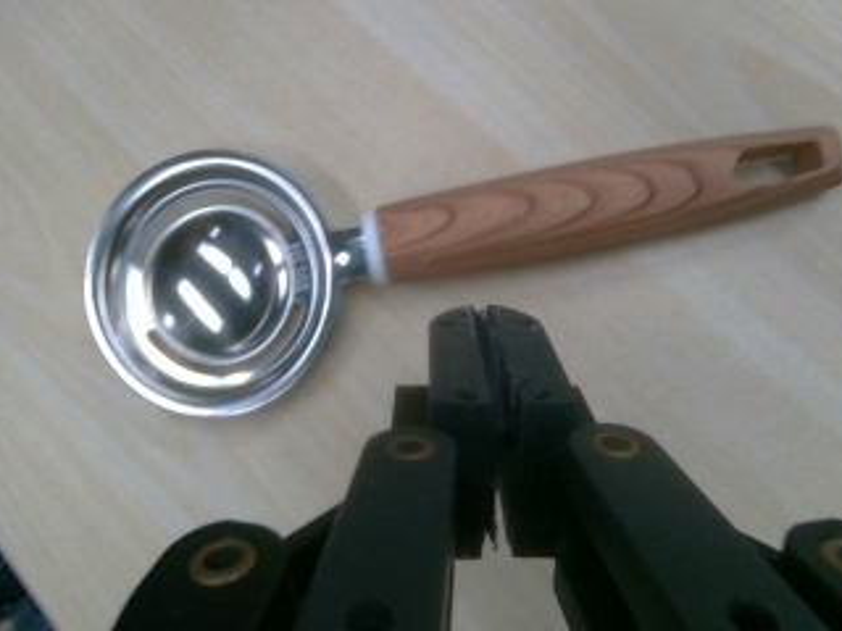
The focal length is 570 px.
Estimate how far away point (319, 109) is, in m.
0.174
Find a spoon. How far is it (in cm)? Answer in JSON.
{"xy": [222, 266], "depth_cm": 16.6}
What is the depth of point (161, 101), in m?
0.185
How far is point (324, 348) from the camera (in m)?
0.162
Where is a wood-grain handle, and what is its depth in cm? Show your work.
Pixel: (601, 203)
Endpoints: (384, 246), (840, 155)
Size in pixels = sqrt((840 - 384)^2 + (246 - 155)^2) = 465 px
Physical size ≈ 11.8 cm
Depth = focal length * physical size / size in pixels = 570 * 11.8 / 465 = 14.5 cm
